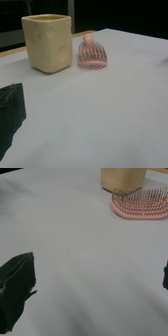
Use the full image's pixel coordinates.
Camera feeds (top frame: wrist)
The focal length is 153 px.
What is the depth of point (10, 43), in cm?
168.8
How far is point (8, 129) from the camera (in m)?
0.07
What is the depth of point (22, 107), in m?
0.08
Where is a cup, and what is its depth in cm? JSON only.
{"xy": [48, 42], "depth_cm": 29.2}
